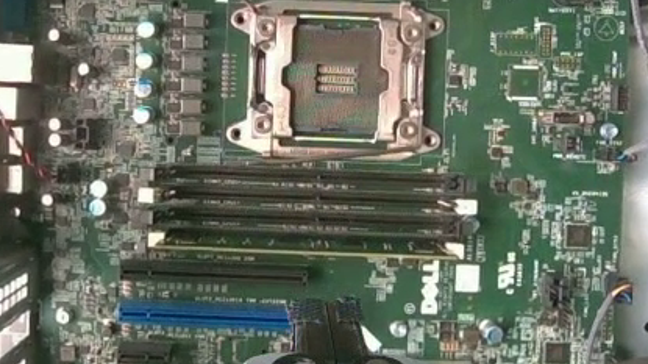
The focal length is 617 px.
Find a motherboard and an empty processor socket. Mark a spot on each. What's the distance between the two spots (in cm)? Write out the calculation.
Motherboard: at (522, 135), depth ≈ 30.2 cm
Empty processor socket: at (333, 82), depth ≈ 30.0 cm
Gap in the image plane ≈ 9.7 cm
Depth gap = 30.2 − 30.0 = 0.2 cm
Total distance = √(gap in the image plane² + depth gap²) = √(9.7² + 0.2²) = 9.7 cm
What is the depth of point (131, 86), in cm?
30.4
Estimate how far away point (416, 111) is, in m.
0.30
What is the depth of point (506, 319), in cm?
30.2
